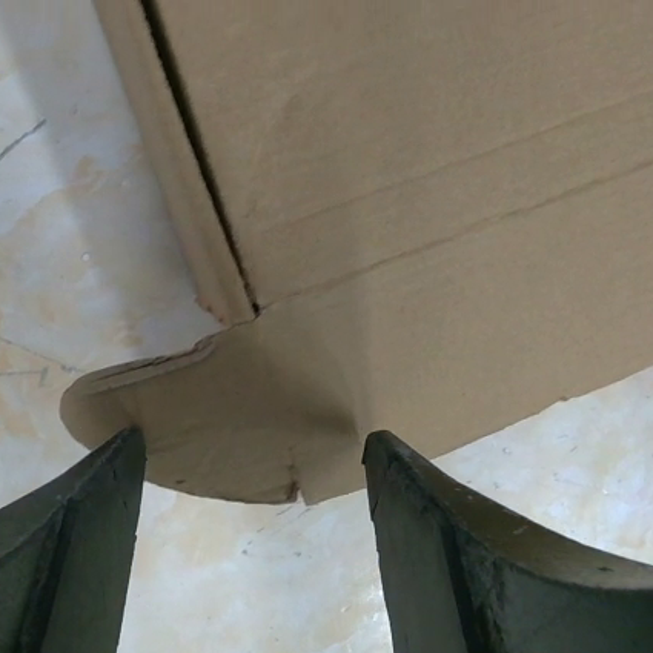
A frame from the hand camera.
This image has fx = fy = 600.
The box at pixel (450, 202) sits 7.2 centimetres from the gripper's fingertips.
